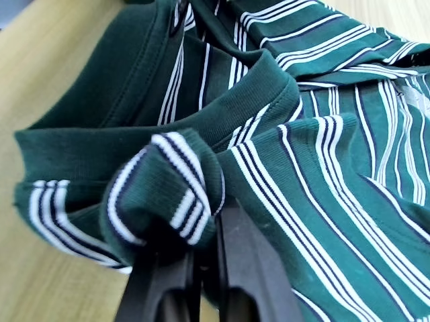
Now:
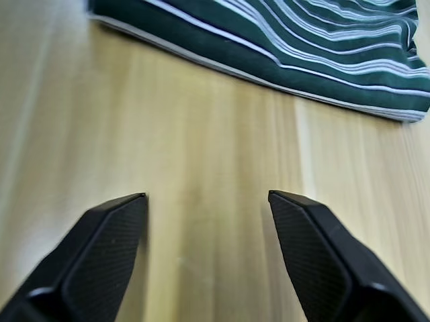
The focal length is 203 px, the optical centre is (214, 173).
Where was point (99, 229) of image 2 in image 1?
on the gripper
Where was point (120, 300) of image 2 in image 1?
on the gripper
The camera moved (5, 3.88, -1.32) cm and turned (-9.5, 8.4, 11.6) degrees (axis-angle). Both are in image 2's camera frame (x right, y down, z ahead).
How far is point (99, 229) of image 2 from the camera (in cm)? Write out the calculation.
In image 1: it moves with the camera, so can't triangulate
Depth: about 6.3 cm
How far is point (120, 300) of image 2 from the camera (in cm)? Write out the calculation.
In image 1: it moves with the camera, so can't triangulate
Depth: about 7.5 cm
